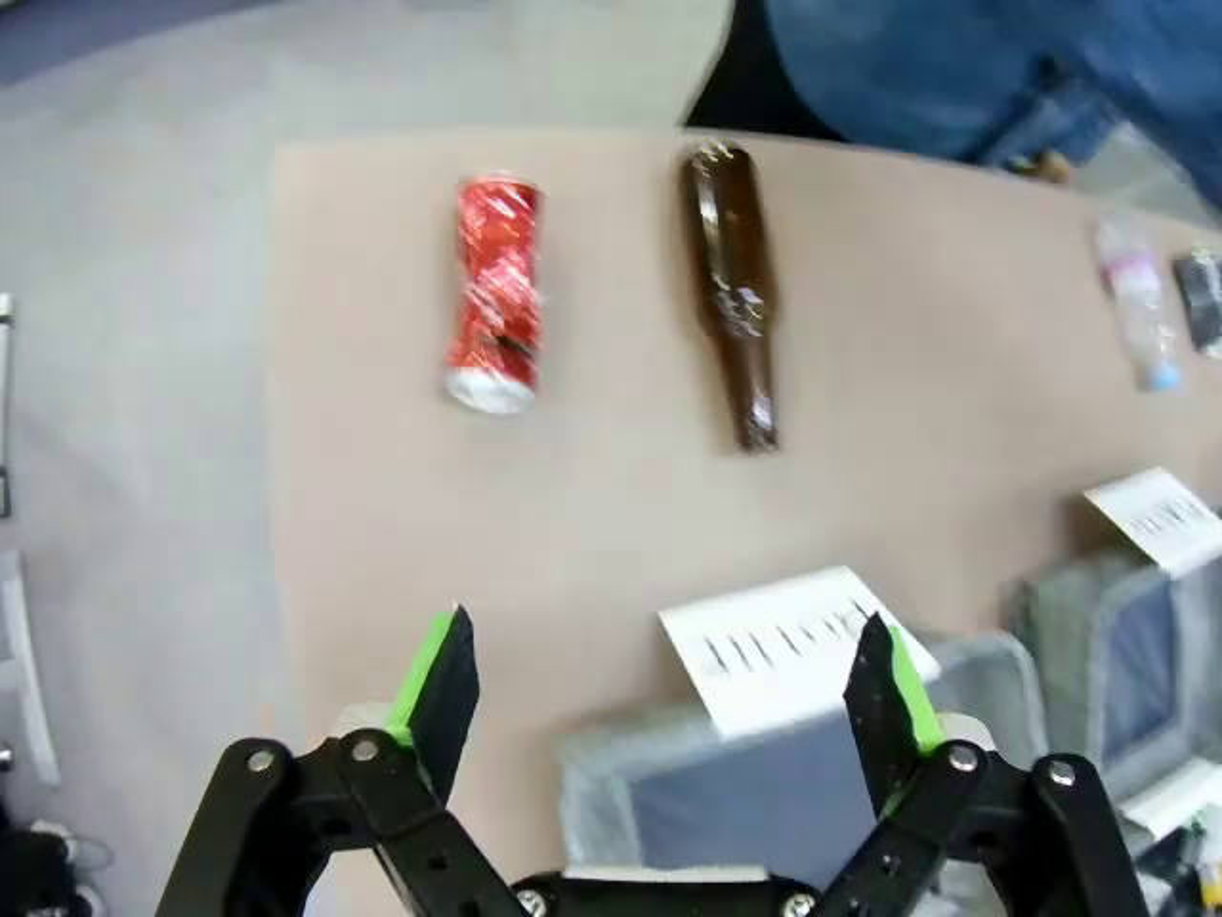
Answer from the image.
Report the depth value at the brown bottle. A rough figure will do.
16 in.
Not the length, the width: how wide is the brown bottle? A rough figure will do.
2 in.
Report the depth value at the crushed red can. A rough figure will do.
14 in.
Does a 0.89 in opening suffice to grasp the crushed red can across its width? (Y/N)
N.
